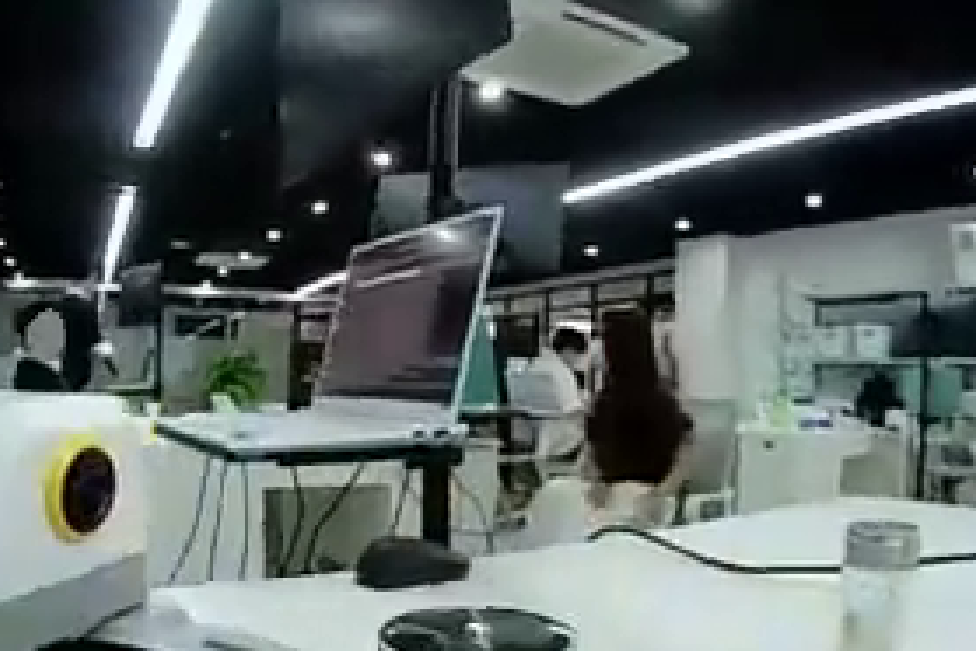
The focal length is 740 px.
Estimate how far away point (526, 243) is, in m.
2.041
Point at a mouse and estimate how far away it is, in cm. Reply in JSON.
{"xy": [397, 561], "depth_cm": 58.6}
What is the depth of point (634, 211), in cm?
573.0
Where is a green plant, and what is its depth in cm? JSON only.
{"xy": [236, 376], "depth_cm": 301.4}
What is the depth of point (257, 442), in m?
0.615
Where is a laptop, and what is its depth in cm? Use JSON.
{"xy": [397, 344], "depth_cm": 86.3}
